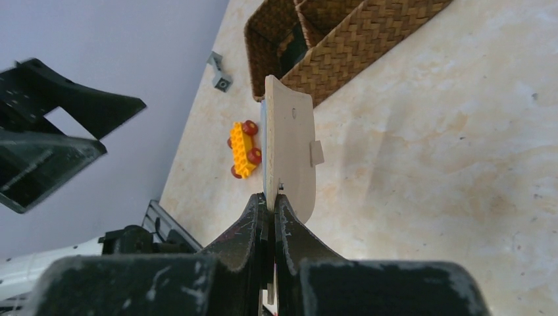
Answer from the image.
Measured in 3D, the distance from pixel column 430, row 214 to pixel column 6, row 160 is 36 cm.
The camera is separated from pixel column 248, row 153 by 47 cm.
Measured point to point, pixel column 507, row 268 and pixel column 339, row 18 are 36 cm apart.
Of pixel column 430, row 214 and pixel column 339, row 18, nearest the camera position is pixel column 430, row 214.
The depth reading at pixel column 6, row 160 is 22 cm.
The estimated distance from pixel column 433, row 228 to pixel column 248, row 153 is 30 cm.
